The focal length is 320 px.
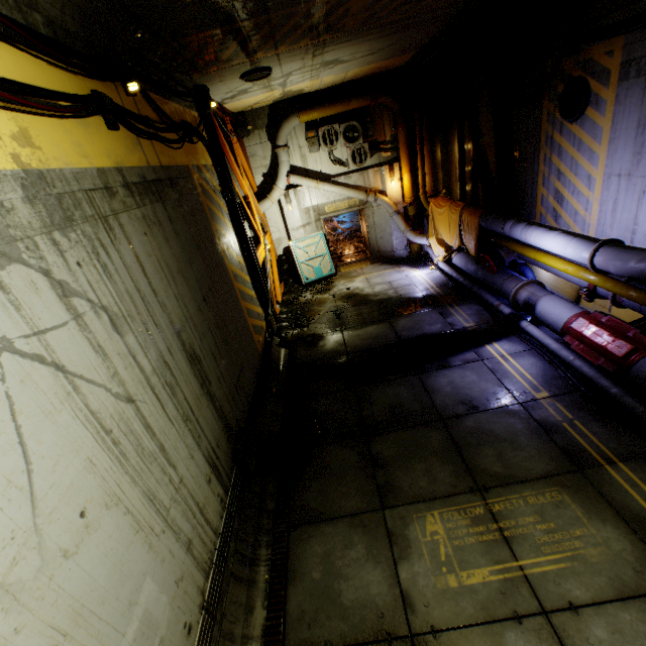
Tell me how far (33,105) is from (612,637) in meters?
7.38

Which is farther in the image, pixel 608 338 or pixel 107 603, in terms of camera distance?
pixel 608 338

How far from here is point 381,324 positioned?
33.0ft

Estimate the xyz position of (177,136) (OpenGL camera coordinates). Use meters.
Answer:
(-2.69, 3.44, -5.96)

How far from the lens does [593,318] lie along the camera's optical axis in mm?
6645

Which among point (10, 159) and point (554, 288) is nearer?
point (10, 159)

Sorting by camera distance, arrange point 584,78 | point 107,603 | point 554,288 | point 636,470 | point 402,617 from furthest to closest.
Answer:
1. point 554,288
2. point 584,78
3. point 636,470
4. point 402,617
5. point 107,603

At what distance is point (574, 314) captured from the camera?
6945 mm

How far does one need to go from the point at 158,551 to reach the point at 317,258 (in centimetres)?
1264

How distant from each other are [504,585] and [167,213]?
6649 millimetres

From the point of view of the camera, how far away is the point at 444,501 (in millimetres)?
4887

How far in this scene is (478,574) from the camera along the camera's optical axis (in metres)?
4.01

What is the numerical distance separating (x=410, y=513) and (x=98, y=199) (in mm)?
5721

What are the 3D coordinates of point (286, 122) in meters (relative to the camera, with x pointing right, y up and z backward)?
(-1.40, 7.63, -12.30)

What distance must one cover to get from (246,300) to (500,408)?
238 inches

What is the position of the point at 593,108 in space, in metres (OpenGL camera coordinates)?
(5.51, 4.37, -6.59)

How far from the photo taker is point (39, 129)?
2814 mm

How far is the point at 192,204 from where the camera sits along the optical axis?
594 cm

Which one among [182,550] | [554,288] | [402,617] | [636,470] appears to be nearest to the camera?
[182,550]

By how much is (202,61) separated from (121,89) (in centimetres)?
306

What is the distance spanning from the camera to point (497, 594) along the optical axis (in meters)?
3.81

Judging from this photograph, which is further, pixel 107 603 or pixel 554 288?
pixel 554 288

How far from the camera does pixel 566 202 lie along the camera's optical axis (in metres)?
7.83
